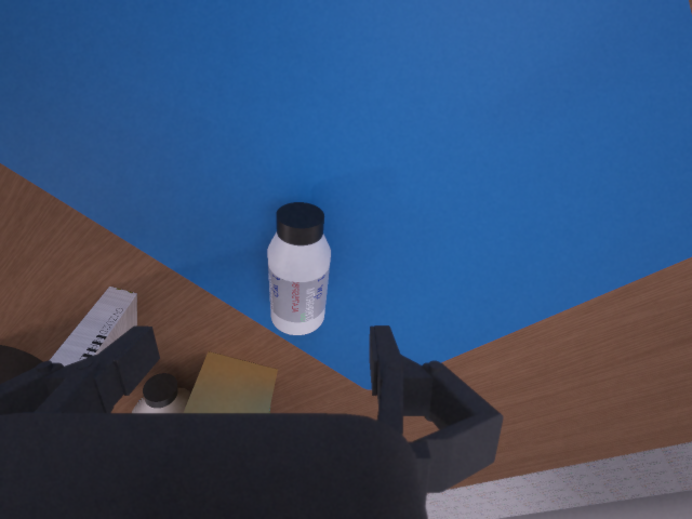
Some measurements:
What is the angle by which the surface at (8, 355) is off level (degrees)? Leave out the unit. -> 82
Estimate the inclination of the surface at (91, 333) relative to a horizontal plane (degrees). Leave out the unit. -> 90
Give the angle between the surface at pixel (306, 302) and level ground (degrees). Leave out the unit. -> 22
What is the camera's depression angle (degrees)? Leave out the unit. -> 50
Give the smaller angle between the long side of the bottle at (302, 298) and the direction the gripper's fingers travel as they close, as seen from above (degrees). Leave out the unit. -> 83
